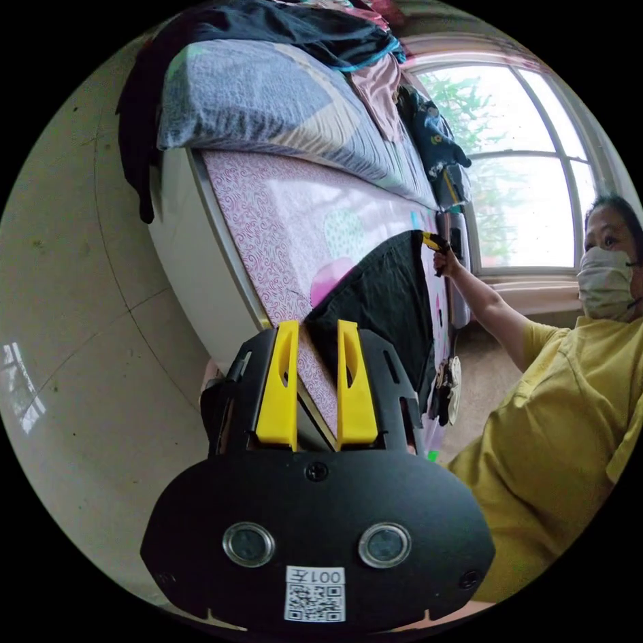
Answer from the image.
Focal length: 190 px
What's the camera's distance to the spot at (328, 278)?
About 27.5 cm.
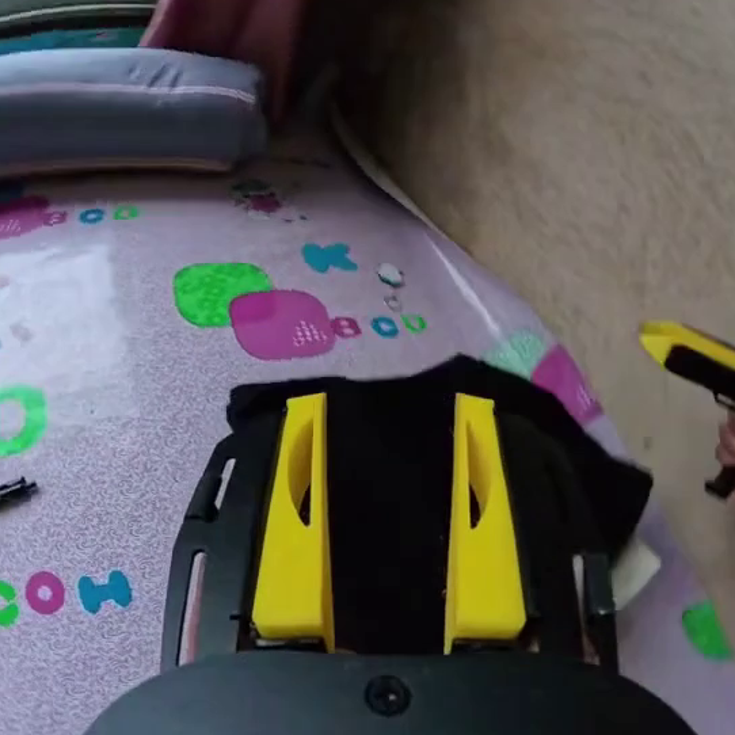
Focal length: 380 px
What's the camera's distance to the spot at (168, 354)?
About 47.8 cm.
